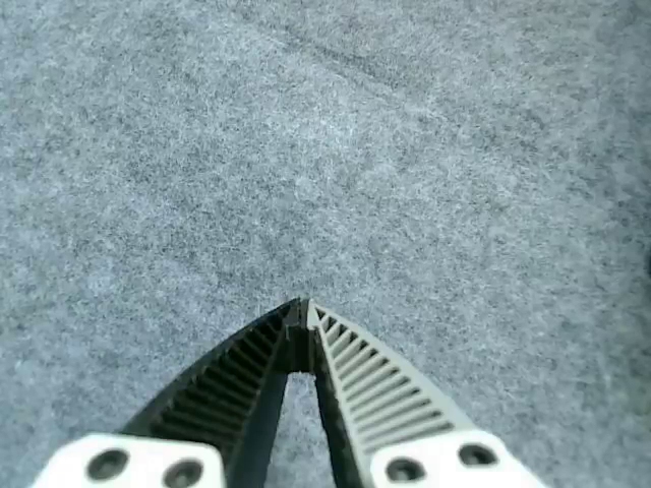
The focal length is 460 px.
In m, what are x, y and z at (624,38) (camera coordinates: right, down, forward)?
(0.112, -0.074, 0.169)

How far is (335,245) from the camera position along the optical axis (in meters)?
0.15

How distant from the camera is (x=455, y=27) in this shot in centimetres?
16.5

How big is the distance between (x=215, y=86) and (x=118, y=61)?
0.04m

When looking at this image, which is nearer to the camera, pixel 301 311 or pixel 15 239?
pixel 301 311

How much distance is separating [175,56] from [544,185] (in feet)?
0.43

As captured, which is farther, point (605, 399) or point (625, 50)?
point (625, 50)

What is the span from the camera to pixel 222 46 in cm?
16.1

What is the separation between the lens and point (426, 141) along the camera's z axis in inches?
6.14

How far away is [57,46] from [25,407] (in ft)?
0.40

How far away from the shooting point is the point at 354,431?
8.2cm

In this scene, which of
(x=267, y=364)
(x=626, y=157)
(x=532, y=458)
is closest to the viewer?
(x=267, y=364)

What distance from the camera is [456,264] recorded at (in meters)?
0.15

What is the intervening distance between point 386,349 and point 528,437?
66 mm

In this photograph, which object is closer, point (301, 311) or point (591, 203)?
point (301, 311)

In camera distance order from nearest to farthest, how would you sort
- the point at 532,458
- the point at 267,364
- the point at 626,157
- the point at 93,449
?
1. the point at 93,449
2. the point at 267,364
3. the point at 532,458
4. the point at 626,157

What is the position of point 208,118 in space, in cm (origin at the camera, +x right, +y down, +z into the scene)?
(-3.7, -4.1, 15.7)

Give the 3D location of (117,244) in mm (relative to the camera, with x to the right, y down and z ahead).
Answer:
(-63, 2, 146)

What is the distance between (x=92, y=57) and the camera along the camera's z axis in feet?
0.53

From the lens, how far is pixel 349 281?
144 millimetres

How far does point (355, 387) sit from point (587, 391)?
88 millimetres

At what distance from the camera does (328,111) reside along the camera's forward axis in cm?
15.8

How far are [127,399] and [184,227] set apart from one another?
2.10 inches
